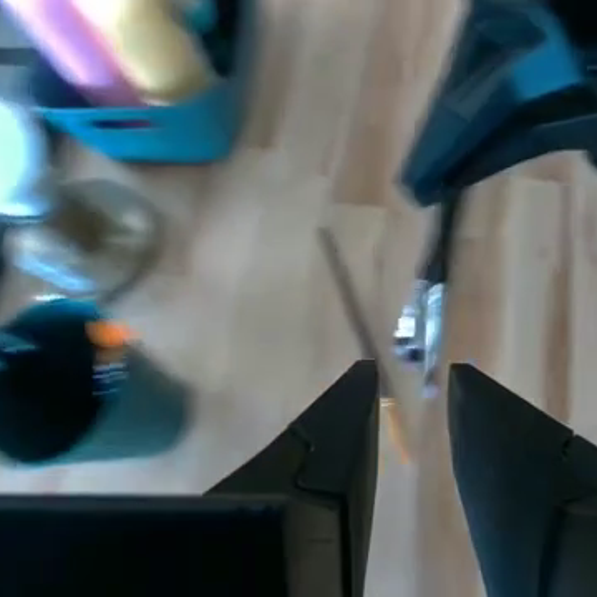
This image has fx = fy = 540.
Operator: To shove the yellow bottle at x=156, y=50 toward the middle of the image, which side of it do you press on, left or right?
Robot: left
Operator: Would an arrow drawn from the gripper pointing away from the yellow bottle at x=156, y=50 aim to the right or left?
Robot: right
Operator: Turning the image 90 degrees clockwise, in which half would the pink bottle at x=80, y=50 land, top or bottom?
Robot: top
